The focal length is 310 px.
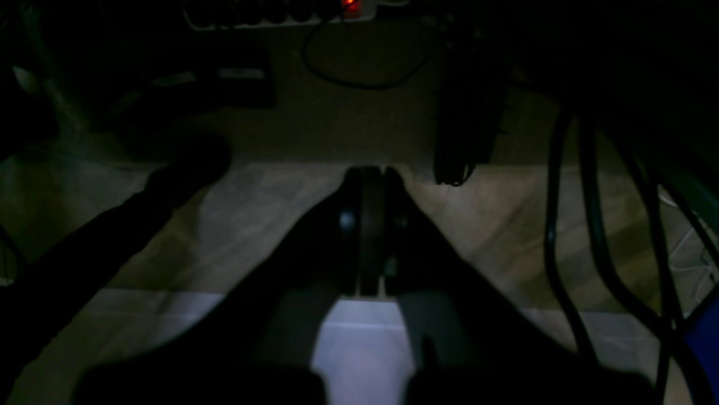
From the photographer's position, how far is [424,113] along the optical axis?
0.688 m
